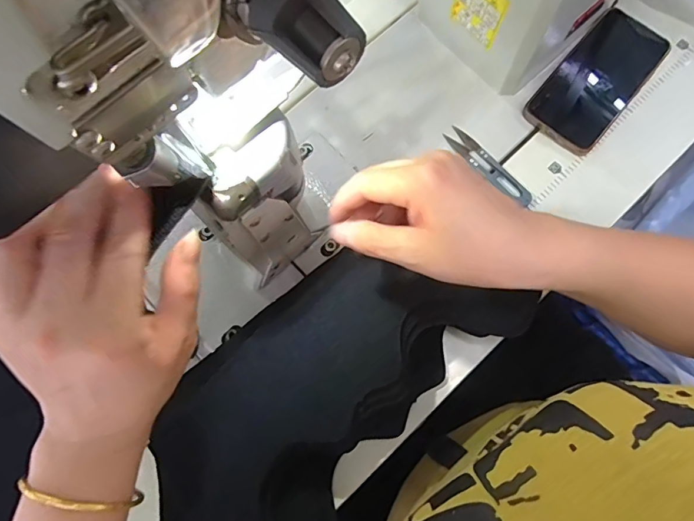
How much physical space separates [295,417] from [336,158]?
0.231 metres

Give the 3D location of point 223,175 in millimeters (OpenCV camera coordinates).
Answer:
(-64, -45, 251)

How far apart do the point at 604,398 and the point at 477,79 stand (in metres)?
0.332

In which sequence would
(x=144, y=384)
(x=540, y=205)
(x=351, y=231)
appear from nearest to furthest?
1. (x=144, y=384)
2. (x=351, y=231)
3. (x=540, y=205)

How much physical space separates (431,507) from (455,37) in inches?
15.71

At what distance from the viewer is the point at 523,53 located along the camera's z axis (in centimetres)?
38.6

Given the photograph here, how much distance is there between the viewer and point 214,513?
1.085ft

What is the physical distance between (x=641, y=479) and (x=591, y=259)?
0.119 m

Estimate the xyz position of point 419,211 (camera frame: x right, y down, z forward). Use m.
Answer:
(0.041, -0.028, 0.255)

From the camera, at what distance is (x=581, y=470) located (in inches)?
8.07

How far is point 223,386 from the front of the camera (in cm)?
34.7

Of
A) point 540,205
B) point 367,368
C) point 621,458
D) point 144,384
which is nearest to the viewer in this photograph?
point 621,458

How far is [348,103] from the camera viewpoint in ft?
1.443

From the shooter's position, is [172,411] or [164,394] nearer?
[164,394]

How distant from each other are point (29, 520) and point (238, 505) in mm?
124

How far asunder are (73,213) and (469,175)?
20.0cm

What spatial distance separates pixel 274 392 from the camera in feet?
1.131

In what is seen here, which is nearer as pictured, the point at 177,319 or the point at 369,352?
the point at 177,319

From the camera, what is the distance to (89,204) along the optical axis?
226mm

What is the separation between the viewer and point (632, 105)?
17.02 inches

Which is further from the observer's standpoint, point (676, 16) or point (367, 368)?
point (676, 16)

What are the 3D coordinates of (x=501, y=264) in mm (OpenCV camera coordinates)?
(89, 2, 255)

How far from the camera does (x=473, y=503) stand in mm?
218
